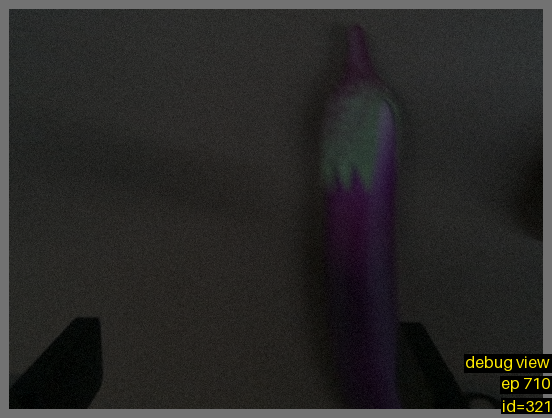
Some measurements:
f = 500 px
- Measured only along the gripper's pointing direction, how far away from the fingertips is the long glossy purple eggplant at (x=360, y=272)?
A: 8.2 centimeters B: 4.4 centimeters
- A
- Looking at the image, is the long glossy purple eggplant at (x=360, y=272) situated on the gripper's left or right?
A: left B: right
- B
